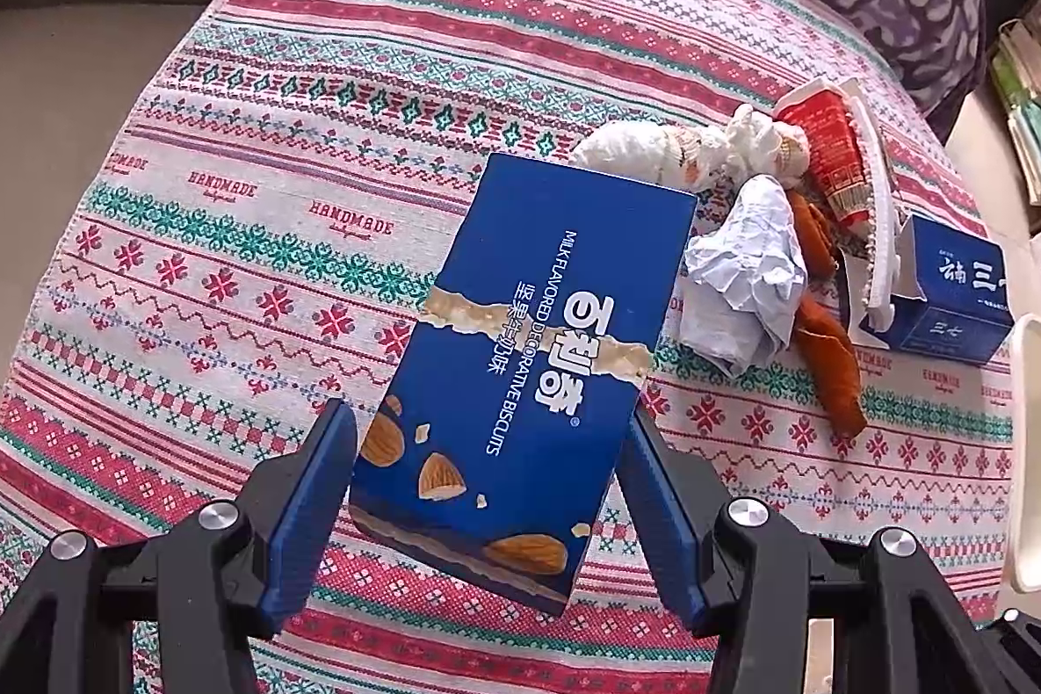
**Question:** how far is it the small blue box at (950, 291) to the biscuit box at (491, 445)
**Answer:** 28.6 centimeters

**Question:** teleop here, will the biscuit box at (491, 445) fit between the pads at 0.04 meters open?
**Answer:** no

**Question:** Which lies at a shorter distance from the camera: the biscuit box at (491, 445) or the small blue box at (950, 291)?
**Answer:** the biscuit box

